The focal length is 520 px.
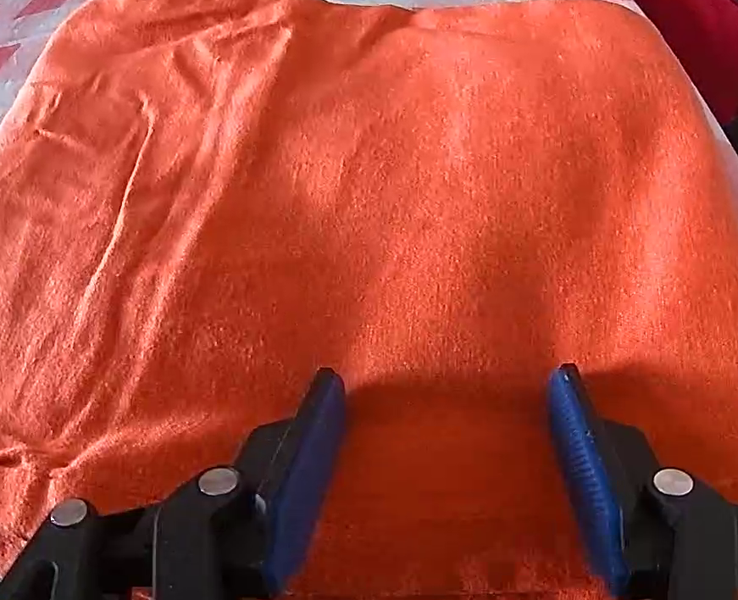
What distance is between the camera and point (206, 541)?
6.8 centimetres

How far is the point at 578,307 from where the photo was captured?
12.5 cm

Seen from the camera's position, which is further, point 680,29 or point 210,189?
point 680,29

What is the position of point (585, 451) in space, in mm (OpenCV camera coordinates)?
(38, 28, 86)

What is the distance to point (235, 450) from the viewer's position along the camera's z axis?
0.11 meters

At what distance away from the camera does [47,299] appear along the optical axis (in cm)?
13.9

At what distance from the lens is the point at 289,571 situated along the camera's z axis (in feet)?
0.24

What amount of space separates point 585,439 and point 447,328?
4.7cm

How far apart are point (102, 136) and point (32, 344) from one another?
0.09m

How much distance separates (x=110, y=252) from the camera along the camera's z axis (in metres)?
0.14

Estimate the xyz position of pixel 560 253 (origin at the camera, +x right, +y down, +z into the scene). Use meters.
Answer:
(0.051, -0.012, 0.132)

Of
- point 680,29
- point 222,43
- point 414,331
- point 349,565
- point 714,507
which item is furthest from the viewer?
point 680,29

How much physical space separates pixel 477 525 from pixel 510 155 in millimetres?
105

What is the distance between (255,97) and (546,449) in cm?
14.4

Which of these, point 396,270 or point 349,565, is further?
point 396,270

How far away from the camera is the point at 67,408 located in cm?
12.1

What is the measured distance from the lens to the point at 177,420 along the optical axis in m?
0.12

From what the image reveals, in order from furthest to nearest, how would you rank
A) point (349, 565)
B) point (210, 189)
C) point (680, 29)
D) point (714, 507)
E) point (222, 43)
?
point (680, 29), point (222, 43), point (210, 189), point (349, 565), point (714, 507)

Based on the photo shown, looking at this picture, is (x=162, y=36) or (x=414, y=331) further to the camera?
(x=162, y=36)

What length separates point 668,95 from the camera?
0.479 feet

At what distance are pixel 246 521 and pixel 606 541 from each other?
0.06 m

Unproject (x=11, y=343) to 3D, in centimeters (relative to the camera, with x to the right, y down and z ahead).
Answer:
(-10.9, 1.5, 13.1)

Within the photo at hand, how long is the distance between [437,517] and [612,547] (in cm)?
4.6
